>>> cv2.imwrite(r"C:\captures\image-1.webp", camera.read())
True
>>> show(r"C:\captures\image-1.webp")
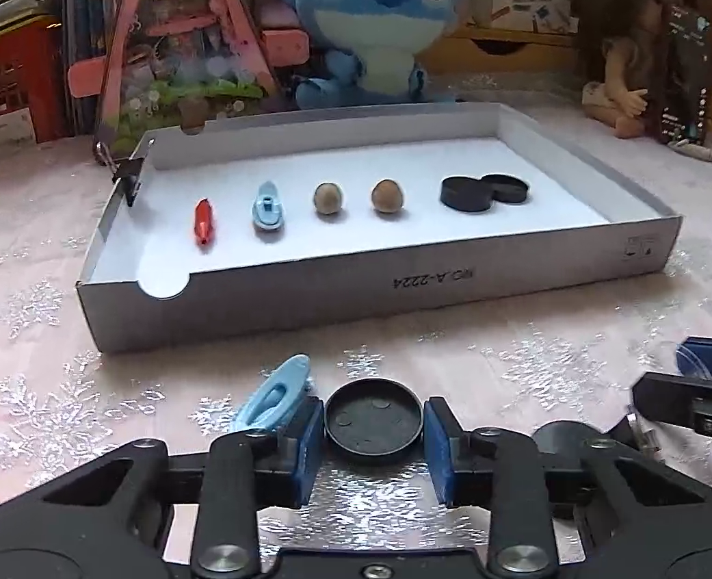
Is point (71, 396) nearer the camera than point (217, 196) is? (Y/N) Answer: Y
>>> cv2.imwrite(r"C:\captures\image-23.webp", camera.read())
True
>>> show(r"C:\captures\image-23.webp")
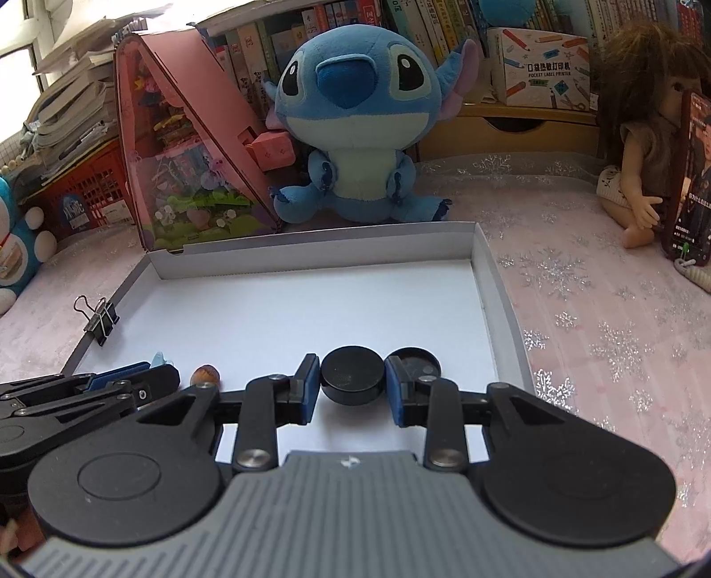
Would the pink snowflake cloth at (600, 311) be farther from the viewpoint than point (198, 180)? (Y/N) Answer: N
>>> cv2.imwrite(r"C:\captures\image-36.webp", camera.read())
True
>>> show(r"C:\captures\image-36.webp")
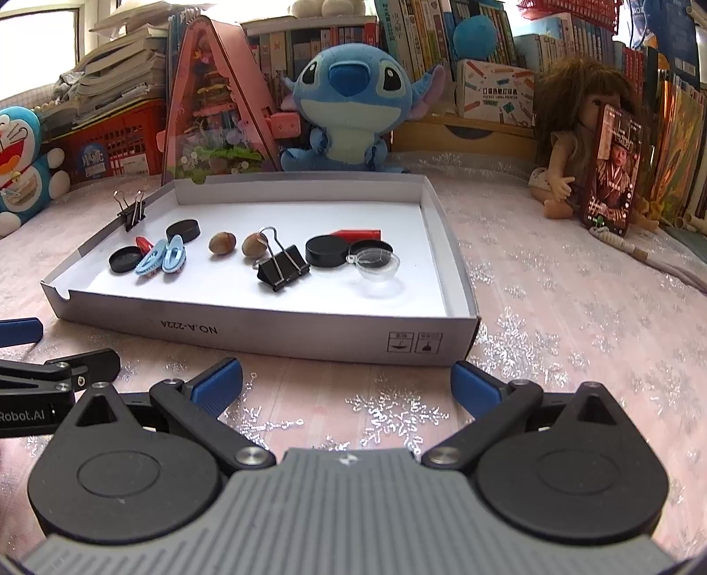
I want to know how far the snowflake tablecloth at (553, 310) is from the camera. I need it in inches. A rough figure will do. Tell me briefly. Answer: 8 inches or so.
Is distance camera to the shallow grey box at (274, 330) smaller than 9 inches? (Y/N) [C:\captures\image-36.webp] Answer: Y
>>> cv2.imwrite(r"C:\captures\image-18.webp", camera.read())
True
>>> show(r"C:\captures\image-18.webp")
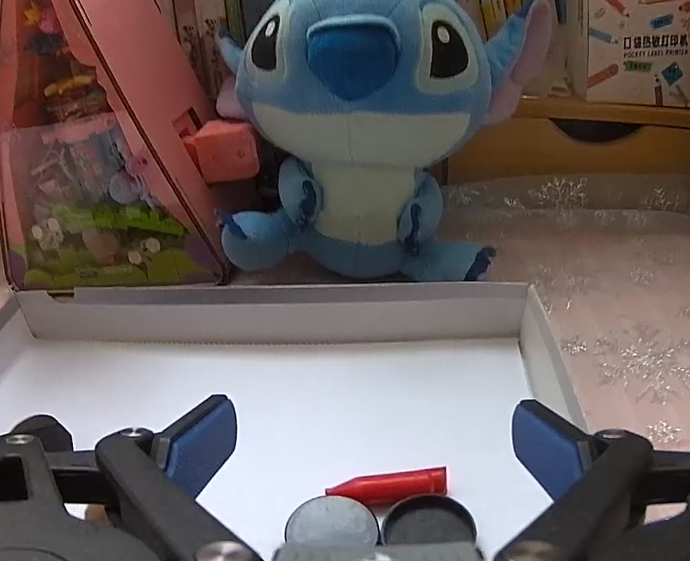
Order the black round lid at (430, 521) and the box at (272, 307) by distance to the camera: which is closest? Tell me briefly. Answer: The black round lid, by the look of it.
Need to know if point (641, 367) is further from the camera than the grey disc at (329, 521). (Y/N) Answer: Y
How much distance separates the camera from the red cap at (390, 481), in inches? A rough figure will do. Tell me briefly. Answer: Estimated at 7 inches.
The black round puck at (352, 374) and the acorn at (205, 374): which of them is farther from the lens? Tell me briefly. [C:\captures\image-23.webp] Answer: The acorn, I'd say.
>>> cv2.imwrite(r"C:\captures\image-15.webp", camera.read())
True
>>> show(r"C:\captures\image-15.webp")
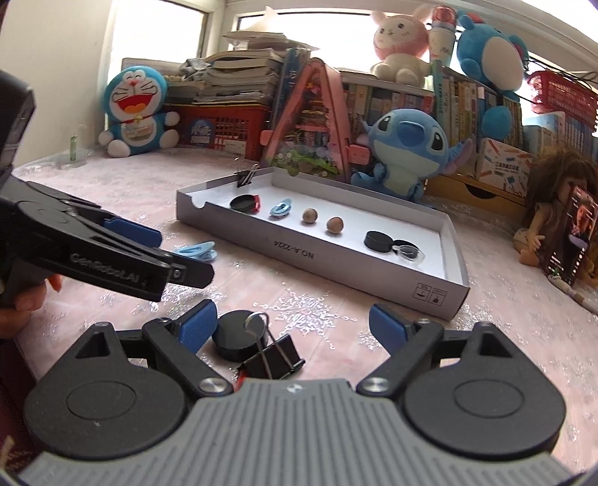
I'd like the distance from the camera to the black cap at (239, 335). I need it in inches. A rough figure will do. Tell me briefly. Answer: Its depth is about 6 inches.
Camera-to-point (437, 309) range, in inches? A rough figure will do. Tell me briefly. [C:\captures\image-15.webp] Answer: I'd say 8 inches.
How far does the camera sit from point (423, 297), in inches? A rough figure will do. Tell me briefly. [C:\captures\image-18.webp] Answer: Roughly 10 inches.
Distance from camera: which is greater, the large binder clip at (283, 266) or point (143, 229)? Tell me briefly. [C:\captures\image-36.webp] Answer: Point (143, 229) is further.
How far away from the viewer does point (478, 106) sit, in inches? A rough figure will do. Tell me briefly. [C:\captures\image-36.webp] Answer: About 17 inches from the camera.
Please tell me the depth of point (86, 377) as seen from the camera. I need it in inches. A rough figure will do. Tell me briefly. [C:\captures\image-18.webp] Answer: Roughly 10 inches from the viewpoint.
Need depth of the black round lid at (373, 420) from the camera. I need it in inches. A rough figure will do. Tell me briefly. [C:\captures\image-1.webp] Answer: The depth is 7 inches.
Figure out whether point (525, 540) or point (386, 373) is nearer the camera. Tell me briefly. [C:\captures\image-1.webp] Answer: It looks like point (525, 540) is nearer.
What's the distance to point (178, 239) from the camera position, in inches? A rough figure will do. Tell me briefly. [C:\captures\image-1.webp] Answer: Its depth is about 11 inches.
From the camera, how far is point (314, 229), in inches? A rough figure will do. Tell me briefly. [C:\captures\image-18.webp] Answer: Its depth is about 12 inches.
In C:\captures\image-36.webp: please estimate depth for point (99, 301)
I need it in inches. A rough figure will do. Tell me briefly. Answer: 6 inches from the camera.
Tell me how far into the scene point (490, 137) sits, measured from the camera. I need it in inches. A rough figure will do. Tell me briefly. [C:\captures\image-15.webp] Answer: Close to 18 inches.
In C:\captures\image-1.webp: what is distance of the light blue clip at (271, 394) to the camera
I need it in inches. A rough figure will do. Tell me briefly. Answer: It's roughly 7 inches from the lens.
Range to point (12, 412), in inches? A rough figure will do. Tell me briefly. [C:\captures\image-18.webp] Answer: Around 9 inches.
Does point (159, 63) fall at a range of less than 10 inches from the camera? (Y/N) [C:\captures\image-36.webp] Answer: N
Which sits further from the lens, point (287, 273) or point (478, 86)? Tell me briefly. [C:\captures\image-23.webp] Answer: Point (478, 86), it's more distant.
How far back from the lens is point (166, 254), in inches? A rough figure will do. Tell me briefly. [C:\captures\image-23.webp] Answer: Estimated at 11 inches.
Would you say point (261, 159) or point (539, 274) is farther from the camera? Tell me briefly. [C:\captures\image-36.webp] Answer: point (261, 159)
